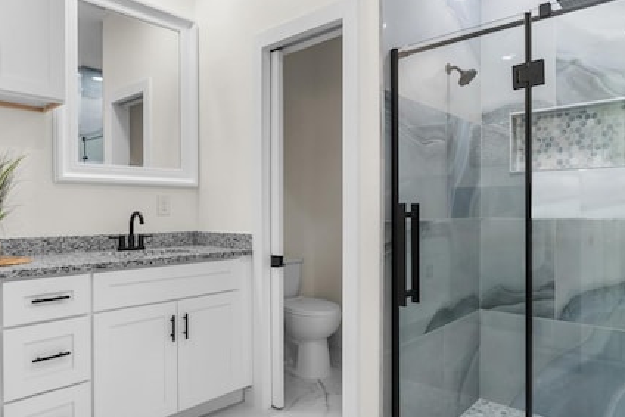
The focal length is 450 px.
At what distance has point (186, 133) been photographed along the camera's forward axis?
113 inches

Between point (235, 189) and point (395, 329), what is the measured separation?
125 centimetres

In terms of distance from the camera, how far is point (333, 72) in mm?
3409

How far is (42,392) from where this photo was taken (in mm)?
1832

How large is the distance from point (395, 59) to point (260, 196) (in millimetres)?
1003

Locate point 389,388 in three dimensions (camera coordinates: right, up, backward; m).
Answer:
(0.34, -0.79, -1.93)

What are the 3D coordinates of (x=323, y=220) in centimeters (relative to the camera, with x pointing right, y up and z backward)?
(10, -9, -349)

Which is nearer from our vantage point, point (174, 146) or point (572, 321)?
point (572, 321)

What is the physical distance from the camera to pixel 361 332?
1983 millimetres

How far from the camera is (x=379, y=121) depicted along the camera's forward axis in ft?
6.36

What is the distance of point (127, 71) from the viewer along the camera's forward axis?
8.83ft

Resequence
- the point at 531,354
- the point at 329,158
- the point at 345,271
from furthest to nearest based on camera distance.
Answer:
the point at 329,158 > the point at 345,271 > the point at 531,354

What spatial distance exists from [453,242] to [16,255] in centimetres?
203

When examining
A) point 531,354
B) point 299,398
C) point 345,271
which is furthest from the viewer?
point 299,398

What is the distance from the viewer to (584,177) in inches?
79.5

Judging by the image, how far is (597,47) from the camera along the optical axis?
1.95m

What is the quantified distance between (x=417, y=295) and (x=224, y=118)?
1543 mm

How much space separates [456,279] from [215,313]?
1228 mm

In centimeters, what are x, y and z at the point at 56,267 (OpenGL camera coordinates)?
(-95, -23, -186)

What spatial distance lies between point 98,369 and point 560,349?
1.99 metres

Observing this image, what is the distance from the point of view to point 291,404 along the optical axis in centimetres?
253

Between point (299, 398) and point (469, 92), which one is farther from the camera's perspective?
point (299, 398)

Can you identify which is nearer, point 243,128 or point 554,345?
point 554,345
